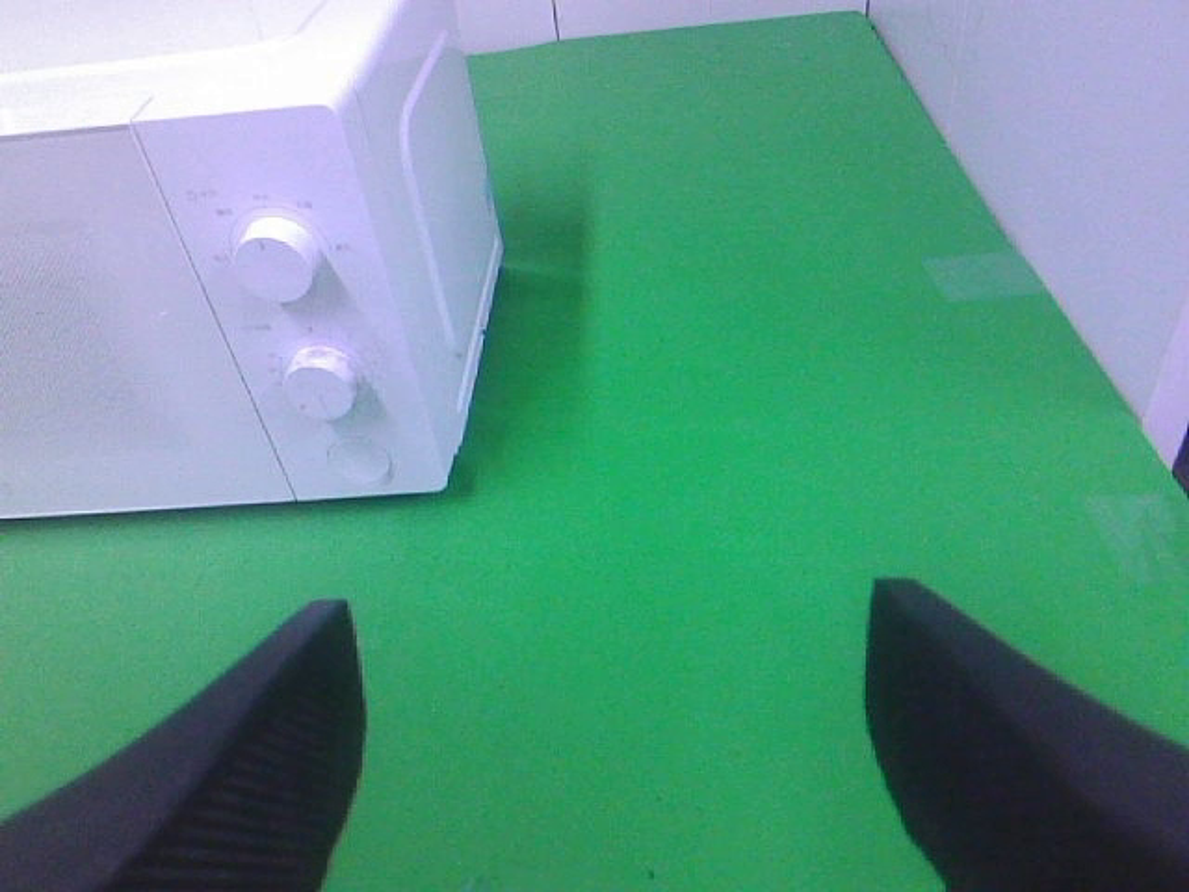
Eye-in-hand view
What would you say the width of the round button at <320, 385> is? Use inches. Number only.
1.4

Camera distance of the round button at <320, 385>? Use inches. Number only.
18.8

